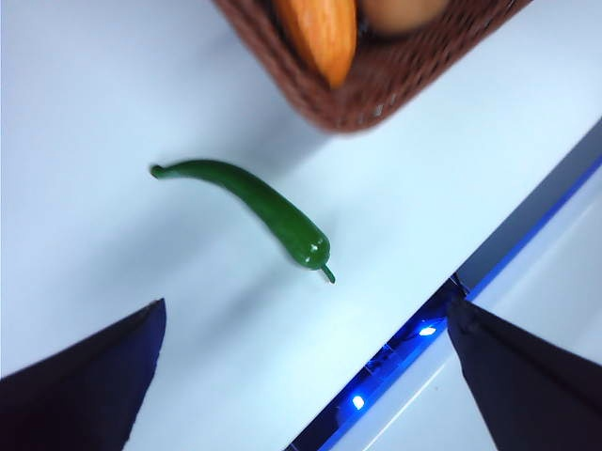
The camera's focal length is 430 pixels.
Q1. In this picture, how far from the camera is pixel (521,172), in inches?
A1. 14.7 in

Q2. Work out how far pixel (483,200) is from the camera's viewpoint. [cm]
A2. 36.4 cm

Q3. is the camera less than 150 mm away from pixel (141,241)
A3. Nope

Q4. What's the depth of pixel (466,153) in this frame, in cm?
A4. 36.9 cm

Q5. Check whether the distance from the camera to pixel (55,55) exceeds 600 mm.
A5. Nope

